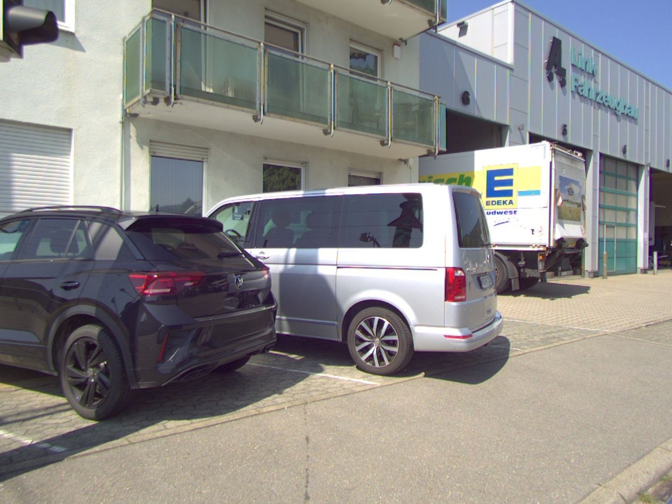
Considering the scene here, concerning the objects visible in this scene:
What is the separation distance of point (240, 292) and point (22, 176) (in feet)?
15.5

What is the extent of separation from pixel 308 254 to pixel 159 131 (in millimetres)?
4056

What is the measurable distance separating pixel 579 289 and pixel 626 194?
9591 mm

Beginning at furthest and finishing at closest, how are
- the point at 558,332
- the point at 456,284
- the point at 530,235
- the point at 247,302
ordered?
the point at 530,235 → the point at 558,332 → the point at 456,284 → the point at 247,302

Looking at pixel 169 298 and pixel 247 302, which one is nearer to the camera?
pixel 169 298

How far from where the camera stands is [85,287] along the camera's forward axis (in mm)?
3466

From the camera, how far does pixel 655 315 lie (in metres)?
10.1

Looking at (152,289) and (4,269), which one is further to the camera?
(4,269)

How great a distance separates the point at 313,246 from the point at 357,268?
65 cm

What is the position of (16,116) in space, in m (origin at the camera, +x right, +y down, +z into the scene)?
(-4.45, -1.81, 6.50)

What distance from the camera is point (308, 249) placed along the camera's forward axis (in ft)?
17.9

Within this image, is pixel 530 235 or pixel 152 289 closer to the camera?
pixel 152 289

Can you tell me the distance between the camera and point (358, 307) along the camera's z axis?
5420mm

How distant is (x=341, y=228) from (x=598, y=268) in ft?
56.9

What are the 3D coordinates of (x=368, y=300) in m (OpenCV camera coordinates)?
(0.34, 0.51, 5.39)

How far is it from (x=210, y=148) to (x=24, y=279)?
202 inches

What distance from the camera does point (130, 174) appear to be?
758 cm

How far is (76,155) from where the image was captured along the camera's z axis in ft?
23.1

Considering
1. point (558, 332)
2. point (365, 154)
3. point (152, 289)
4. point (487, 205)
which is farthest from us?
point (365, 154)

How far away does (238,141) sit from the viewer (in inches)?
349

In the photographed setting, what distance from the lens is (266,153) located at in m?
9.27

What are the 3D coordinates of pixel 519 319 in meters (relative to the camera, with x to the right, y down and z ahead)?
(3.24, 1.16, 9.00)

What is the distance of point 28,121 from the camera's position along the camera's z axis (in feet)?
21.6
